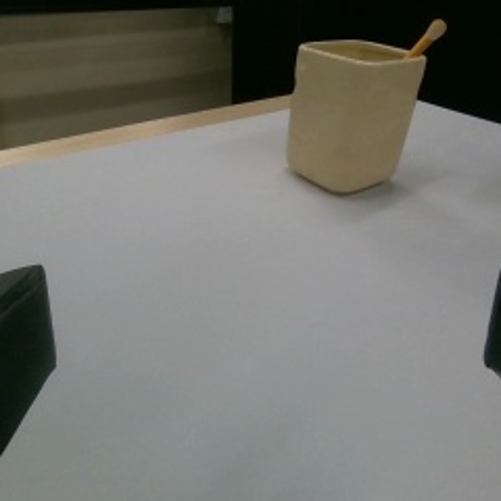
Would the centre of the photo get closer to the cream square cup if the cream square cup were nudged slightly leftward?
Yes.
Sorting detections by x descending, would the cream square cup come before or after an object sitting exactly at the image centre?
Before.
